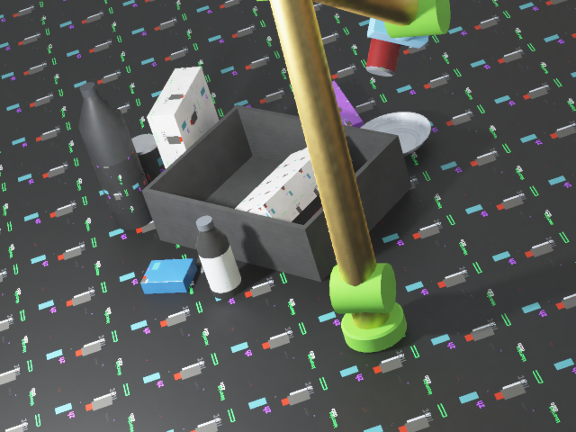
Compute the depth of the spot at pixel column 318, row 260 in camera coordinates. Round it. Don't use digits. three hundred thirteen centimetres
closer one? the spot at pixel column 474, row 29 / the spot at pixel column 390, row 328 the spot at pixel column 390, row 328
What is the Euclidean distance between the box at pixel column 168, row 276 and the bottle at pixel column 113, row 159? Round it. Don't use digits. twenty-seven centimetres
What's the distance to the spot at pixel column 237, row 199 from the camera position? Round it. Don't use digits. three hundred forty-four centimetres
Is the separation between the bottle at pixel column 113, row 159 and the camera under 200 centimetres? no
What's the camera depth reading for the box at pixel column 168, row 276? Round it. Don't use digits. three hundred twenty-four centimetres
